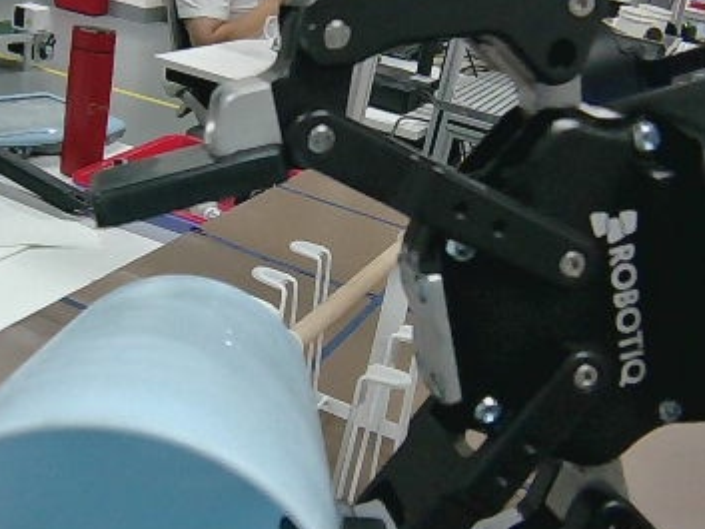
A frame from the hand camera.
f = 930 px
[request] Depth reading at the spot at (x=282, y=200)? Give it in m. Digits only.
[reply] 1.232
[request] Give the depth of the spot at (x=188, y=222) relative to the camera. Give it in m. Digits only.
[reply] 1.221
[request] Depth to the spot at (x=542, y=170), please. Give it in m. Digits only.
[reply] 0.189
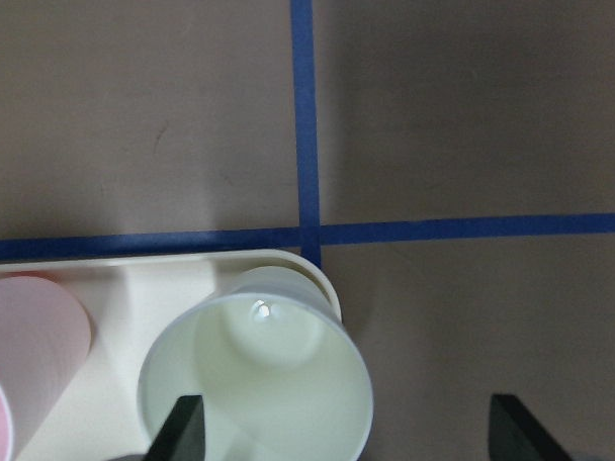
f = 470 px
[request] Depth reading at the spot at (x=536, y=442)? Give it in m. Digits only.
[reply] 0.115
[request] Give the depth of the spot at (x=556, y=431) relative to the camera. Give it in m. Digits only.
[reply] 0.248
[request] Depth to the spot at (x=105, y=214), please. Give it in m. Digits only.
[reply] 0.229
